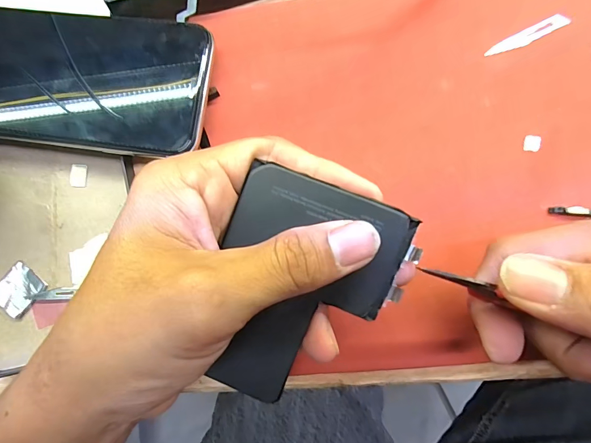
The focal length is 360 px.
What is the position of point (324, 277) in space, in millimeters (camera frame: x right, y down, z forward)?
(9, 19, 123)

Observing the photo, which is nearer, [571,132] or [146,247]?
[146,247]

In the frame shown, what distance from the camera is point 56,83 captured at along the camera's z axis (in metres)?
0.169

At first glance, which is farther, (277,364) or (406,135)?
(406,135)

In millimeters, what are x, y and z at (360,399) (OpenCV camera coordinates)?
(52, 147, 304)

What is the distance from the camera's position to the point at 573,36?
19.7 centimetres

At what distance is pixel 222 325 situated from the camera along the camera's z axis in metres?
0.101

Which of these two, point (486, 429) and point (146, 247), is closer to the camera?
point (146, 247)

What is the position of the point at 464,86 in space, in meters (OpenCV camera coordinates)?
(0.083, -0.067, 0.193)

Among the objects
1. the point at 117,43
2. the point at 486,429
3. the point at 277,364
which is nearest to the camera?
the point at 277,364

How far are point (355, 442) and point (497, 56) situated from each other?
298mm

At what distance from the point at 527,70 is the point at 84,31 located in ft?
0.734

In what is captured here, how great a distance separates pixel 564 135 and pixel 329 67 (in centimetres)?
11.8

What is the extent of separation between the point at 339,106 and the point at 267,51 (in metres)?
0.049

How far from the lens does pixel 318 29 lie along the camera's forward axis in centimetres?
19.7

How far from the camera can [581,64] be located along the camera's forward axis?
196 mm

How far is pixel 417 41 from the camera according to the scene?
0.195m

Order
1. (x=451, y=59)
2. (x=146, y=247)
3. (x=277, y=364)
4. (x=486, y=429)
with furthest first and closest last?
(x=486, y=429), (x=451, y=59), (x=277, y=364), (x=146, y=247)

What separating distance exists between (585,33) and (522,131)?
0.058m

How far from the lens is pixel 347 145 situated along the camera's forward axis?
0.620ft

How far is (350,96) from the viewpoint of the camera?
19.2 cm

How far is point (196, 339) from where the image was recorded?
99 mm

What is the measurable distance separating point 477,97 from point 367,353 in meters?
0.139
